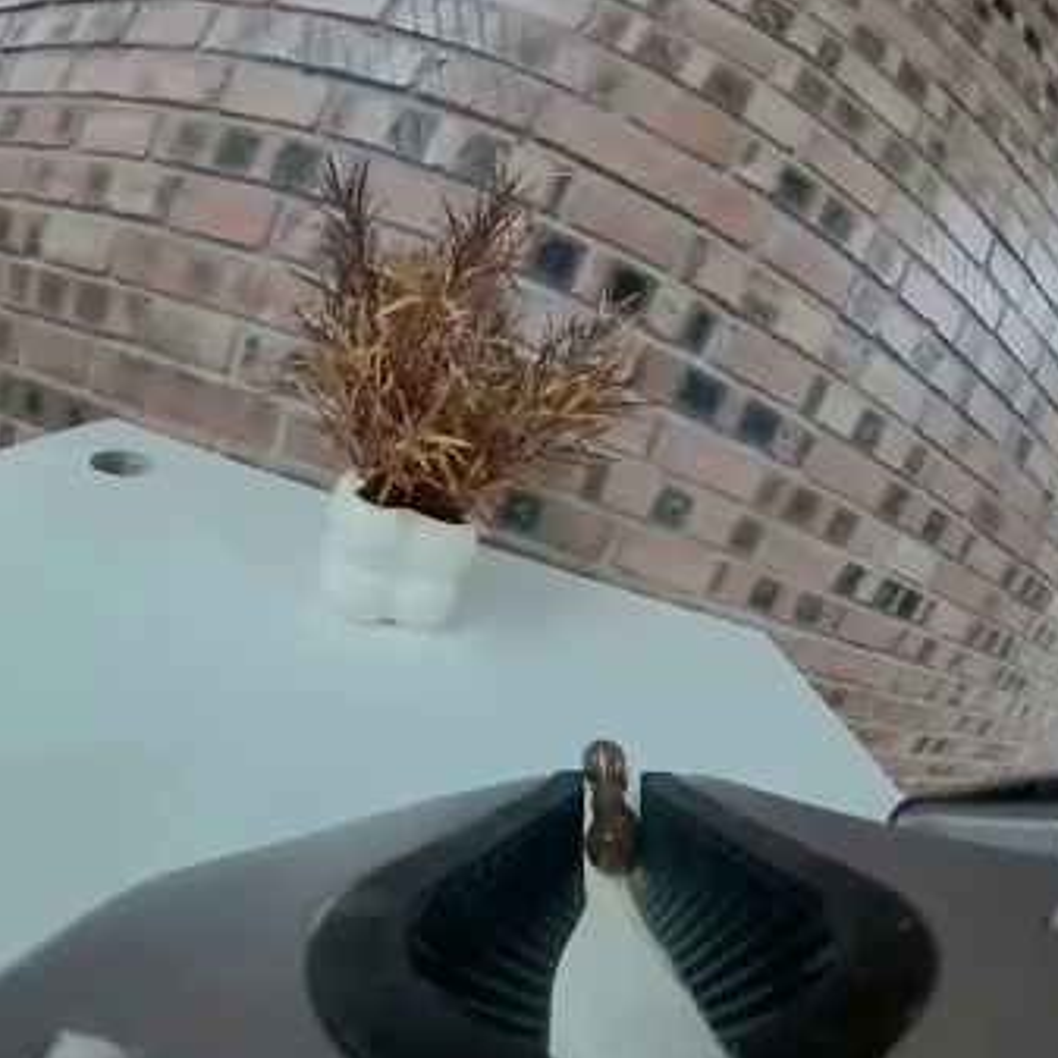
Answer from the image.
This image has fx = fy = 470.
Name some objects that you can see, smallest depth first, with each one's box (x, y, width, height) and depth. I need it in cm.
- dried brown plant: [289, 163, 345, 358]; 21.6 cm
- white vase: [320, 471, 157, 160]; 26.9 cm

